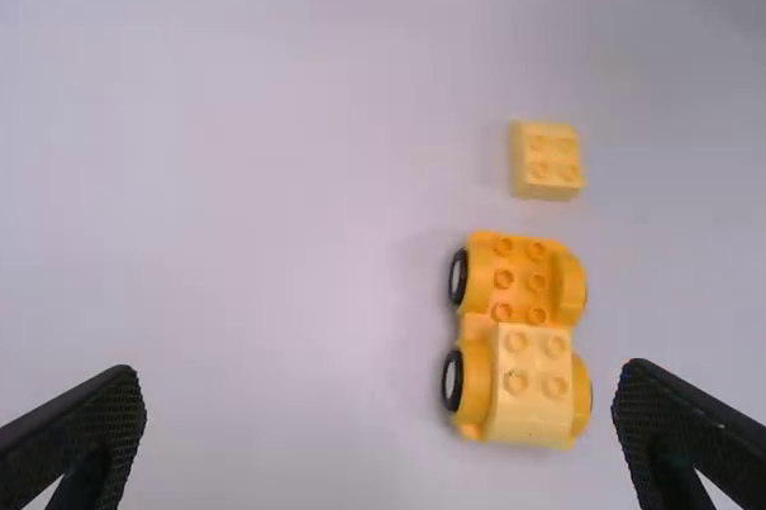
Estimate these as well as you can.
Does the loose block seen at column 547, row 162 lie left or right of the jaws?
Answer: Right, as far as I can tell.
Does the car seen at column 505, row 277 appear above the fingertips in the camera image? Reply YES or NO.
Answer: YES.
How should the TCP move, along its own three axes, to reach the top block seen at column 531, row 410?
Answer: You'd move 0.060 m to the right, 0.083 m down and 0.069 m forward.
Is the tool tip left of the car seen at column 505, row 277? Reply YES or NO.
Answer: YES
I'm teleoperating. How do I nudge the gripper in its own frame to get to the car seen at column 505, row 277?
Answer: Measured from the fingertips in the tool frame, the car seen at column 505, row 277 lies 0.059 m to the right, 0.056 m down and 0.122 m forward.
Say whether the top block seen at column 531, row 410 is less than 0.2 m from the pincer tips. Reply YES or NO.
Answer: YES
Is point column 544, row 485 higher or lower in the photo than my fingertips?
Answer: Point column 544, row 485 is lower in the photo.
